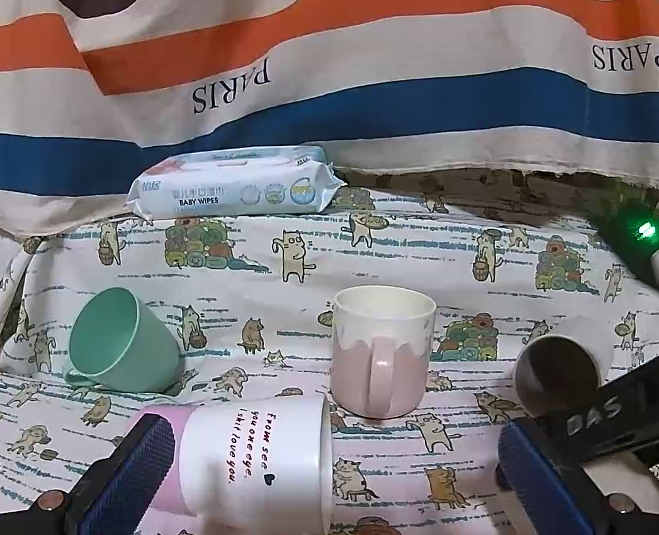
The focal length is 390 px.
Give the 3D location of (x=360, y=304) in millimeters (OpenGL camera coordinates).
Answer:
(26, -32, -329)

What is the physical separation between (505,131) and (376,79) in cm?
14.7

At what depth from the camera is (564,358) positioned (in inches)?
13.13

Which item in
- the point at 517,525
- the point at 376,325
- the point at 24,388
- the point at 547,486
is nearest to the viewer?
the point at 547,486

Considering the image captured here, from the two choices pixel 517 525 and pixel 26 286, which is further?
pixel 26 286

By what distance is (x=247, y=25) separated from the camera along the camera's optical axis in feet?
1.29

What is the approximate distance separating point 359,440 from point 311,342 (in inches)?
5.47

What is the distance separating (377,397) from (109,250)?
1.000 feet

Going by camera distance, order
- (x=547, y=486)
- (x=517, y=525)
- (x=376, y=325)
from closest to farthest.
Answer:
(x=547, y=486) → (x=517, y=525) → (x=376, y=325)

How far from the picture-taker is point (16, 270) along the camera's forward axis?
321 mm

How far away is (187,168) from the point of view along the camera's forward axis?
1.196ft

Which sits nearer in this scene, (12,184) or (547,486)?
(547,486)

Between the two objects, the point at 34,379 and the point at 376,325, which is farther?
the point at 34,379

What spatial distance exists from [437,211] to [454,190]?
0.09 meters

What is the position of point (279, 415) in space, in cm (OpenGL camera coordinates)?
(-2.4, -7.0, -17.3)

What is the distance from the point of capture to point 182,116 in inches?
16.61

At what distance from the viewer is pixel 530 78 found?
322 mm

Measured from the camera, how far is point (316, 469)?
15.1 centimetres

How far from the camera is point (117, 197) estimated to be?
1.279 feet

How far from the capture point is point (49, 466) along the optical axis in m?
0.20

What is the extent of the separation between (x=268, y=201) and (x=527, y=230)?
27.5 cm

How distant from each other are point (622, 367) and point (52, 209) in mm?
724

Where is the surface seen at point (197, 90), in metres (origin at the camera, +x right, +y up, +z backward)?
(-0.156, 0.215, -0.412)
